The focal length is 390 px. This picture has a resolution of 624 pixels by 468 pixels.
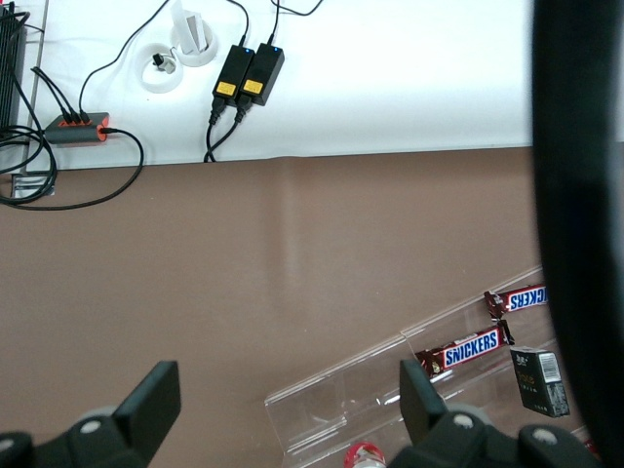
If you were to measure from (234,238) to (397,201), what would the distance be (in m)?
0.275

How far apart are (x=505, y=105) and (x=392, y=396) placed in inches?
20.69

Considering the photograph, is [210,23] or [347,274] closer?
[347,274]

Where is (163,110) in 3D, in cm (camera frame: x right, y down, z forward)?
(-26.8, -20.9, 67.3)

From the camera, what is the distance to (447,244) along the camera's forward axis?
61.9 centimetres

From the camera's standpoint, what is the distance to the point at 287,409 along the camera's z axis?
0.552m

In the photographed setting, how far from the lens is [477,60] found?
2.326 ft

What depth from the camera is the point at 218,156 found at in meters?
0.679

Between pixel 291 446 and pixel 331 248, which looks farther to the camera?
pixel 331 248

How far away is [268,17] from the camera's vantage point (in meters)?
0.721

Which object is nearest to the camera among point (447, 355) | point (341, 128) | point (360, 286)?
point (447, 355)

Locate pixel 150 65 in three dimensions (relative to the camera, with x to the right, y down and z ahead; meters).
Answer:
(-0.293, -0.290, 0.681)

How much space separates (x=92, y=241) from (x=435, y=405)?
2.129 ft

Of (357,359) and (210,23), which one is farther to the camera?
(210,23)

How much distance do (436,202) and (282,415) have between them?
1.342ft

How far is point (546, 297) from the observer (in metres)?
0.558

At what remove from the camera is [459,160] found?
683 millimetres

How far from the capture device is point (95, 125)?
64.2 cm

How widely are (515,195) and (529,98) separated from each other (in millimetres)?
176

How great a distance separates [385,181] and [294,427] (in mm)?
407

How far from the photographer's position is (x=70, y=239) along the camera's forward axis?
0.626 metres

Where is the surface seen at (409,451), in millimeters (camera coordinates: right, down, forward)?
(20, 47, 83)

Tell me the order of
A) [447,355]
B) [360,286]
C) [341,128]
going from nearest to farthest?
[447,355] < [360,286] < [341,128]
